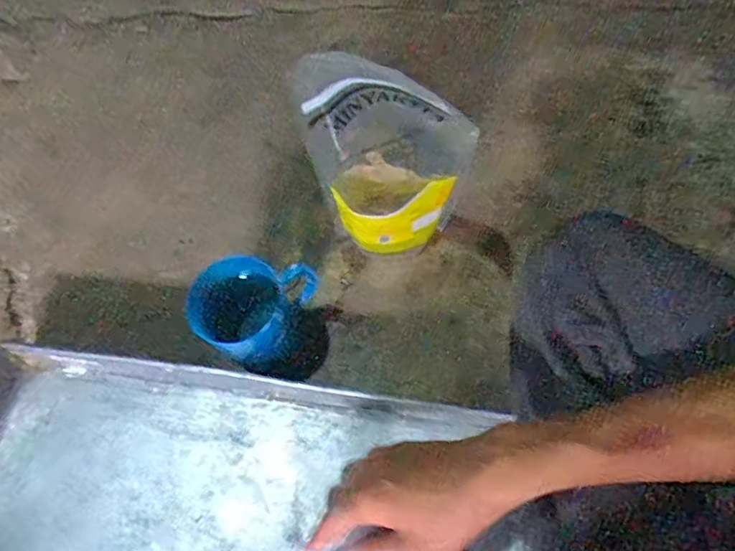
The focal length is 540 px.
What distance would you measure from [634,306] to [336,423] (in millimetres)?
284

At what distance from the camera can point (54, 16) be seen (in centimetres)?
73.9

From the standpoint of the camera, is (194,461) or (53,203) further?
(53,203)

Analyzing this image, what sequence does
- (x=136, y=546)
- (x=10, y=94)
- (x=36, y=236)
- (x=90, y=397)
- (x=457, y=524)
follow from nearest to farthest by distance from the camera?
(x=457, y=524), (x=136, y=546), (x=90, y=397), (x=36, y=236), (x=10, y=94)

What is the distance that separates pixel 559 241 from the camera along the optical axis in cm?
39.6

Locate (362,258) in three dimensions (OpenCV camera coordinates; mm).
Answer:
(-5, -18, 575)

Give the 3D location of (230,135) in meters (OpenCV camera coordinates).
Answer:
(-0.159, -0.164, 0.631)

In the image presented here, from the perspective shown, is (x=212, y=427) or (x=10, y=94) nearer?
(x=212, y=427)

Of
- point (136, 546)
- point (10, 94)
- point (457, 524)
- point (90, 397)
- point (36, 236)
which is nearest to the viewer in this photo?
point (457, 524)

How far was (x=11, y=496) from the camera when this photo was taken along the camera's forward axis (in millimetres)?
496

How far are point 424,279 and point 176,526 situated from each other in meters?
0.331

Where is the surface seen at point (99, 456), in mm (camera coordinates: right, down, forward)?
(-254, 172, 513)

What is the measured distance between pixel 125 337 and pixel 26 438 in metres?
0.125

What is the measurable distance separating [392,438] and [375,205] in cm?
23.2

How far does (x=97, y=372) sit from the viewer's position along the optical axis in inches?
20.97

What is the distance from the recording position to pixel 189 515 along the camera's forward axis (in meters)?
0.488

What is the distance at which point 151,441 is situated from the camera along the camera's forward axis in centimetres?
51.6

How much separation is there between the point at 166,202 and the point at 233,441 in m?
0.286

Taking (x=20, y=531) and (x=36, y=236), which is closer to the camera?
(x=20, y=531)

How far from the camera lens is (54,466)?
508 mm

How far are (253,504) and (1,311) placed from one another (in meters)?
0.336

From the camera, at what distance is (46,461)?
1.670 feet

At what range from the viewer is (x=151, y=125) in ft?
2.127
